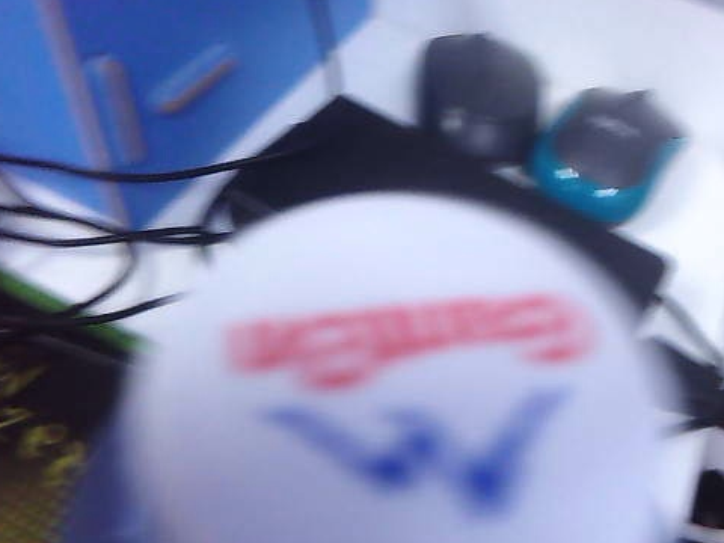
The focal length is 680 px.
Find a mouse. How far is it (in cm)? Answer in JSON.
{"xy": [599, 160], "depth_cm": 29.4}
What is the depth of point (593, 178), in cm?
29.0
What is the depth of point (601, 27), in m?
0.347
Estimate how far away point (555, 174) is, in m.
0.295
